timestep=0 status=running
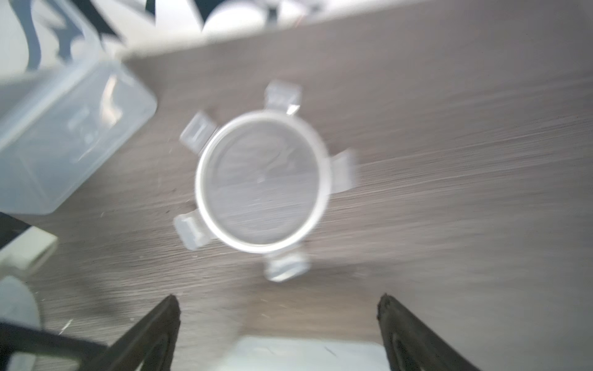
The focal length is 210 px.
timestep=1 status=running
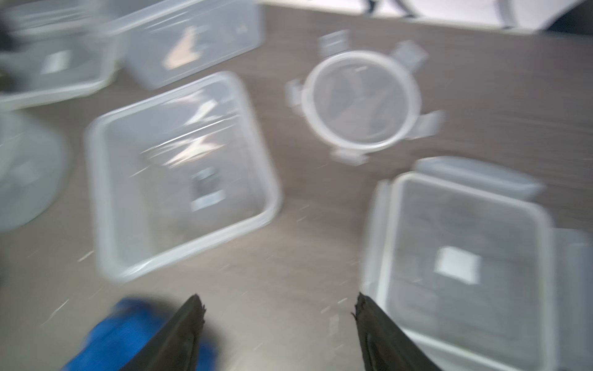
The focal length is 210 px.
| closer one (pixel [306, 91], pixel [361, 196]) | Pixel [361, 196] |
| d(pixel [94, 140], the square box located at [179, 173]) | 9.2 centimetres |
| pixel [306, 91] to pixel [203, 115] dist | 15.1 centimetres |
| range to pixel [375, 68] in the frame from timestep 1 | 31.3 centimetres |
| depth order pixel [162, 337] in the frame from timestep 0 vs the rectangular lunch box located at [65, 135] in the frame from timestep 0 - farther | The rectangular lunch box located at [65, 135] in the frame from timestep 0 |
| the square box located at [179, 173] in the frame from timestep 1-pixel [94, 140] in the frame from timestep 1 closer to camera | Pixel [94, 140] in the frame from timestep 1 |
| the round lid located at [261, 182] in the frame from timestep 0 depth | 24.0 centimetres |
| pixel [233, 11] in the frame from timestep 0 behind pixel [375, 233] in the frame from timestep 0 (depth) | 7.9 centimetres |
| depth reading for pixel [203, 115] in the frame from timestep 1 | 29.0 centimetres |
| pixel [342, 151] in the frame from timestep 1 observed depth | 28.1 centimetres |
